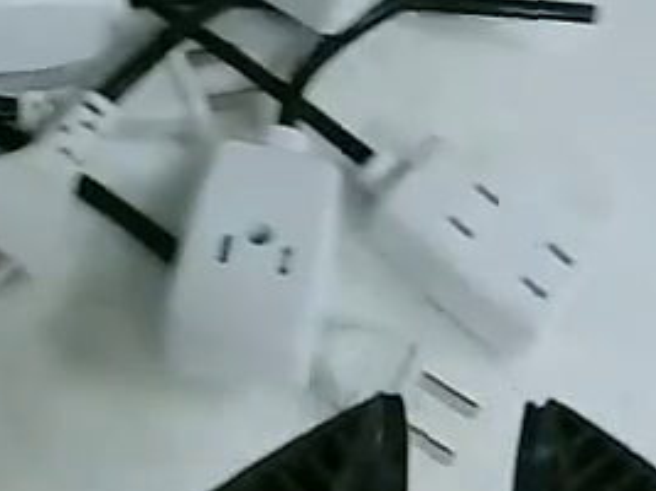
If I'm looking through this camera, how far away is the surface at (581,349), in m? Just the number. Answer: 0.265
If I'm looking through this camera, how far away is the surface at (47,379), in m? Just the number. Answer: 0.225
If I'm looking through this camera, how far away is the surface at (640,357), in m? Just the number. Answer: 0.270
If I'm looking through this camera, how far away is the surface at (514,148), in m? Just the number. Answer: 0.289
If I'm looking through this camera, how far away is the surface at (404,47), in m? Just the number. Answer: 0.293
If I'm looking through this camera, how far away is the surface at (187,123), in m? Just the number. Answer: 0.262
